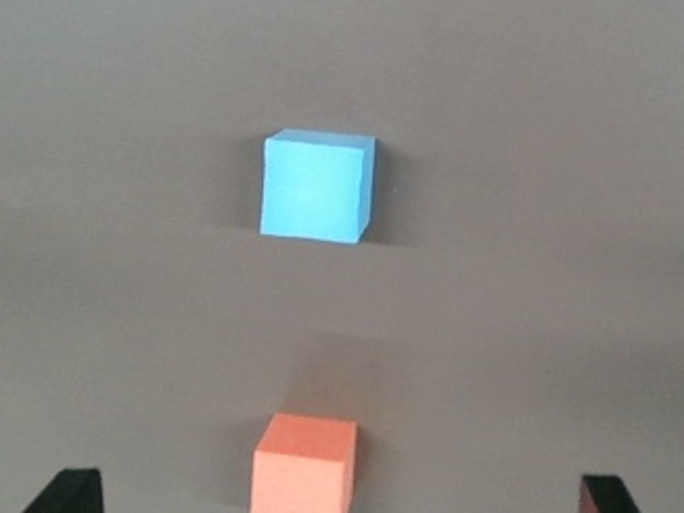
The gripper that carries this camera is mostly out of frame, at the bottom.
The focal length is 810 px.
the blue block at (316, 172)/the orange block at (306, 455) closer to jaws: the blue block
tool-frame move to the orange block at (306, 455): 51 mm left, 157 mm down and 366 mm forward
